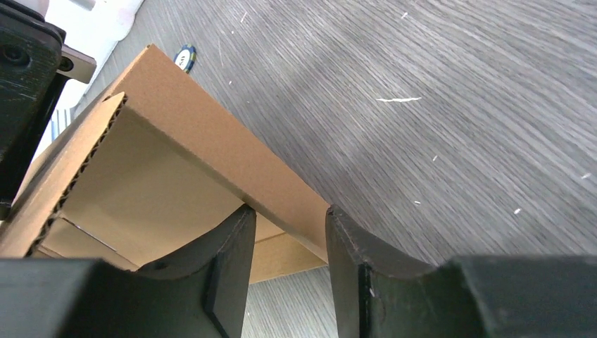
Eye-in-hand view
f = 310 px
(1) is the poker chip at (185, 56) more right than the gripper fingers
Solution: No.
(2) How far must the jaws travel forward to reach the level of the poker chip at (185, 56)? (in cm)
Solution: 22.9 cm.
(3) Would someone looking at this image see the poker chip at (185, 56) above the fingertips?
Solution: Yes.
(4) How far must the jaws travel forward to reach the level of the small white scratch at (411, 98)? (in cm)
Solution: 6.0 cm.
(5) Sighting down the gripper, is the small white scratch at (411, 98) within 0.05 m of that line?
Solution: No.
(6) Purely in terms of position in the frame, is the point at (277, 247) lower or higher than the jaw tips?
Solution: Lower.
